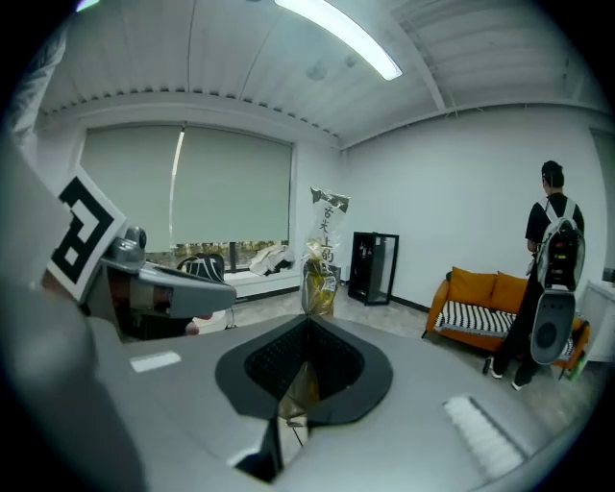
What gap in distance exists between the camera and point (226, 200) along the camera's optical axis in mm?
1799

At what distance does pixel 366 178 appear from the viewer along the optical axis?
226.1 centimetres

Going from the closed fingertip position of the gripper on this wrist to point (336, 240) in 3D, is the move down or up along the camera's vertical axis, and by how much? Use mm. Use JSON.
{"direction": "up", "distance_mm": 57}

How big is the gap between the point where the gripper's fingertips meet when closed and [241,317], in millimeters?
1869

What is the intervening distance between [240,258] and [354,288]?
6.121ft

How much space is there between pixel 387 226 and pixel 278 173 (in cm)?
190.4

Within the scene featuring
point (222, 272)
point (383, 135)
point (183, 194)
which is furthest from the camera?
point (383, 135)

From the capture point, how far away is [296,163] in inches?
85.46

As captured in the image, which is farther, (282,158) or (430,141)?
(282,158)

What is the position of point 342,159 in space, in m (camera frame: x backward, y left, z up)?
(-2.612, -0.643, 1.675)

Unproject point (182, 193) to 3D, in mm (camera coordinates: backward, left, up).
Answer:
(-1453, 1646, 652)

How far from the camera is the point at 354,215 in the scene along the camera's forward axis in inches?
99.57

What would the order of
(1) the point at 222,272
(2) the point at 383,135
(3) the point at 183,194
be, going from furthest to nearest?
(2) the point at 383,135
(3) the point at 183,194
(1) the point at 222,272

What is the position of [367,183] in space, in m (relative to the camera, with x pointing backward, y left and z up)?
(-2.249, -0.967, 1.033)

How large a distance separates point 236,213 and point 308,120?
1.904 metres

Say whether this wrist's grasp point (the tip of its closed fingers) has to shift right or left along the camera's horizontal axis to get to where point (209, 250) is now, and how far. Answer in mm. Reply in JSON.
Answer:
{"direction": "left", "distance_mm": 1417}

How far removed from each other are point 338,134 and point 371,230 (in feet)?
6.157

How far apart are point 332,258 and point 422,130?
8.380 ft

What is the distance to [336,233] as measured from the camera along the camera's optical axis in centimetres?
15.1

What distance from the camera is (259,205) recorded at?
82.21 inches

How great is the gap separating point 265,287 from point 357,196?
85.23 inches

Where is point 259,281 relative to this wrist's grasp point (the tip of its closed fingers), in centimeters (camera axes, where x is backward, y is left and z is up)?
(-192.3, 72.9, -48.7)

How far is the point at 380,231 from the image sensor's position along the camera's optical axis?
2.142m

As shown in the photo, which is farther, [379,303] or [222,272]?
[379,303]

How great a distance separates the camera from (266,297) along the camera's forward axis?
2.119 meters

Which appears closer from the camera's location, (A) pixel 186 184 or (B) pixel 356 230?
(A) pixel 186 184

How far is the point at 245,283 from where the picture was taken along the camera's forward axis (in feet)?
6.287
